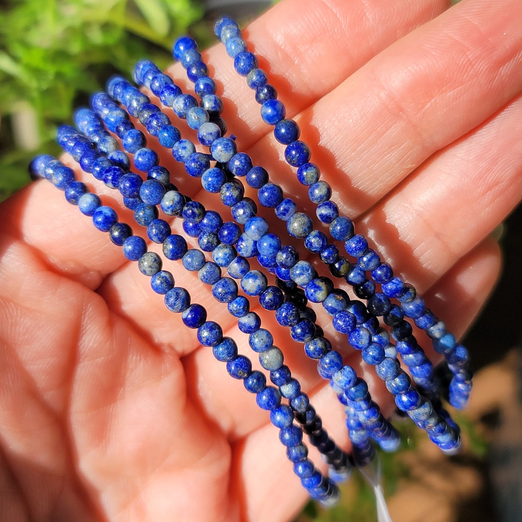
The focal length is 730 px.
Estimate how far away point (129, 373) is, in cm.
13.2
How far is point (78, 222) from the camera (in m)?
0.13
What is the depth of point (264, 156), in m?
0.13
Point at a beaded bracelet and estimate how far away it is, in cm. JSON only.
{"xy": [267, 255], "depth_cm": 11.8}
